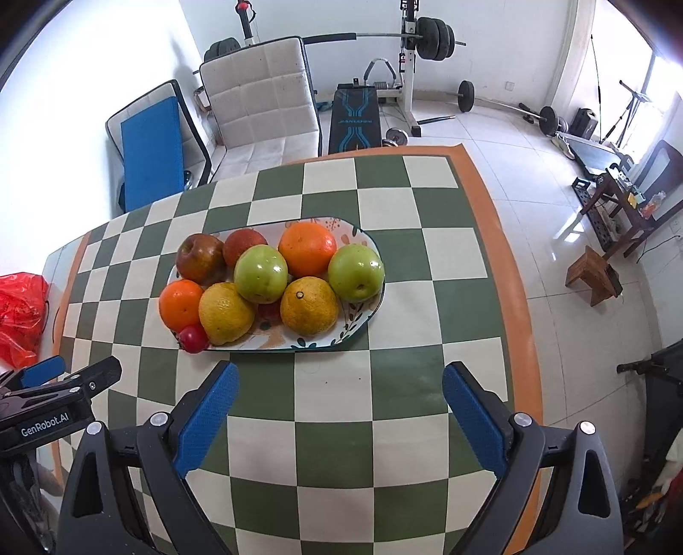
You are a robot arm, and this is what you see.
Operator: The surface at column 273, row 202 or the oval patterned plate near column 363, row 318, which one's closer?
Robot: The oval patterned plate near column 363, row 318
Operator: How far from the camera would you say the surface at column 239, row 267 is (inches)?
Robot: Roughly 9.2 in
Operator: More than 12 in between the camera and the small red fruit near column 194, row 338? (Y/N)
Robot: N
Operator: distance camera the surface at column 379, row 457
(Unit: inches)
Robot: Roughly 8.8 in
